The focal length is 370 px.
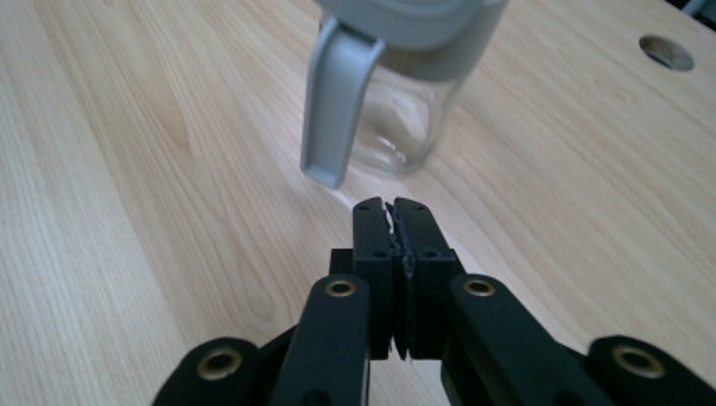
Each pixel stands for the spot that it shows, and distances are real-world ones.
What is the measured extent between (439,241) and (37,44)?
0.915ft

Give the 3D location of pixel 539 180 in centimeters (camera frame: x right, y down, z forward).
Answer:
(11.3, -1.4, 22.8)

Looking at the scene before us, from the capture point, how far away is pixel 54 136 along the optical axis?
0.637ft

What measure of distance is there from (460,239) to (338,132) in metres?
0.092

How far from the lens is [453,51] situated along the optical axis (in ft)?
0.435

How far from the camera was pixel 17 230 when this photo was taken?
0.166 meters

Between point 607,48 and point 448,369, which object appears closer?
point 448,369

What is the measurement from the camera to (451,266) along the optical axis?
7.8cm

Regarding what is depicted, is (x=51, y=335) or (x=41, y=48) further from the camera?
(x=41, y=48)

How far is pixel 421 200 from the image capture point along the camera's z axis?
20.7cm

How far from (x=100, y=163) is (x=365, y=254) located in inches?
6.97

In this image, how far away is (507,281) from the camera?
18.8 centimetres

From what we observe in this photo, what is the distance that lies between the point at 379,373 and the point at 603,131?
0.762 ft

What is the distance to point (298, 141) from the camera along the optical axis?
0.709 ft

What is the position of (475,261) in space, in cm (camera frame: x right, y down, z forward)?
(6.2, 3.1, 19.2)

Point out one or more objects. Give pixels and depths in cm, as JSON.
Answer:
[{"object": "jar", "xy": [397, 119], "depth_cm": 23.0}]

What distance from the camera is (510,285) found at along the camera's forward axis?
187 millimetres

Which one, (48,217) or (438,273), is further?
(48,217)
